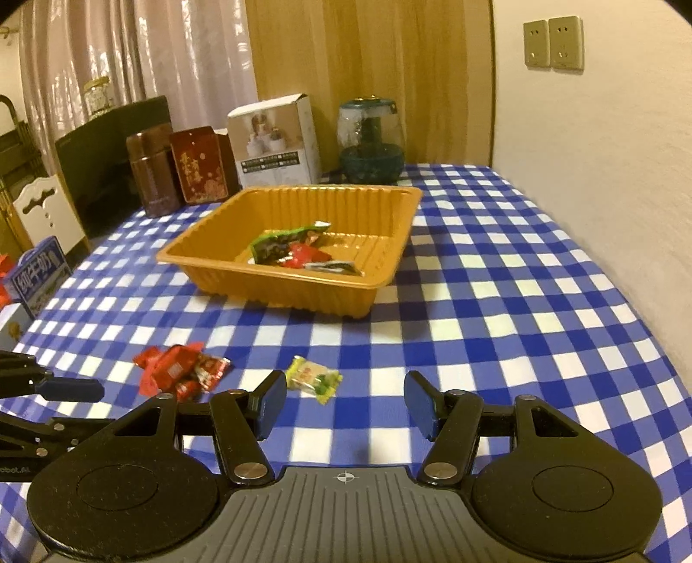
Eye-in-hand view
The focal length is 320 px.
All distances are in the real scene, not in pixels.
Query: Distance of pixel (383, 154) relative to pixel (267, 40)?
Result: Around 35.2 centimeters
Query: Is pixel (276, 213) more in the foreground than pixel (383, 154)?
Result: Yep
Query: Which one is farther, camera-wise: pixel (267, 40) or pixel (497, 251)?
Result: Pixel (267, 40)
